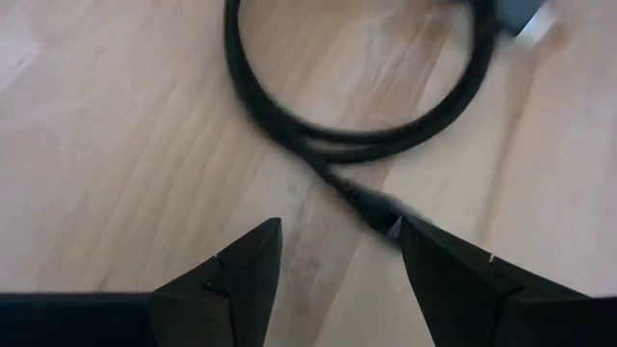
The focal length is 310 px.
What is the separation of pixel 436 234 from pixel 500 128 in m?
0.078

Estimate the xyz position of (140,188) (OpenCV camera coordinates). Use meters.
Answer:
(-0.060, 0.005, 0.110)

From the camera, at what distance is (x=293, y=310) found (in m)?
0.105

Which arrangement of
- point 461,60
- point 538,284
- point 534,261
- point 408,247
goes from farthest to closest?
point 461,60
point 534,261
point 408,247
point 538,284

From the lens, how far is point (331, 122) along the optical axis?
12.7 cm

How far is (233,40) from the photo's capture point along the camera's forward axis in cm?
12.6

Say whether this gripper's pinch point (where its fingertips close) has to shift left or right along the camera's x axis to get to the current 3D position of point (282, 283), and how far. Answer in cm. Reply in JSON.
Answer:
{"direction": "left", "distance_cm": 2.0}

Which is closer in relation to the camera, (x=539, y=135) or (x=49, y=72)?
(x=49, y=72)

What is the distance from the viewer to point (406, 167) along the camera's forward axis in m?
0.125

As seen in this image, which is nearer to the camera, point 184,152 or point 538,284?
point 538,284

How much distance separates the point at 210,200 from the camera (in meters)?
0.112

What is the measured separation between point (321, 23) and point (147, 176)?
0.098m

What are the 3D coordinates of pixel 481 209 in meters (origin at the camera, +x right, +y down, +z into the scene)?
(0.069, 0.014, 0.124)

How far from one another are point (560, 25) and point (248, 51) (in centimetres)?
15.9

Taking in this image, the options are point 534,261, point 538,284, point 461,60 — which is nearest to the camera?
point 538,284

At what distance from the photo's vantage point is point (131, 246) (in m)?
0.104

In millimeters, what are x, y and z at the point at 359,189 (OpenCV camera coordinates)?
(18, 6, 118)

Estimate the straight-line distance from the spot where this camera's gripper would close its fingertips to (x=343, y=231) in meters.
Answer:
0.006

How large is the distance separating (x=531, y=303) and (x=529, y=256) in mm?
86

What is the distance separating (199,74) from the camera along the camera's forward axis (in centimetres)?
12.5

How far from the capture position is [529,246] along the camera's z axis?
0.402 ft

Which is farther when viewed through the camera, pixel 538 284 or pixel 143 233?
pixel 143 233

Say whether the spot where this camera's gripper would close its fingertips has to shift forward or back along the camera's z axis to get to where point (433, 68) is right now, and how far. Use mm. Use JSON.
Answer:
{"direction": "forward", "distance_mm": 32}

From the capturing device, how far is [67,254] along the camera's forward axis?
101mm

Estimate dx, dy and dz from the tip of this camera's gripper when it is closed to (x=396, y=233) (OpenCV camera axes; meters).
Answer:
(0.021, 0.003, 0.004)

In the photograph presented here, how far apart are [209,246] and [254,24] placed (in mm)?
95

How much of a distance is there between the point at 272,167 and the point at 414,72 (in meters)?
0.077
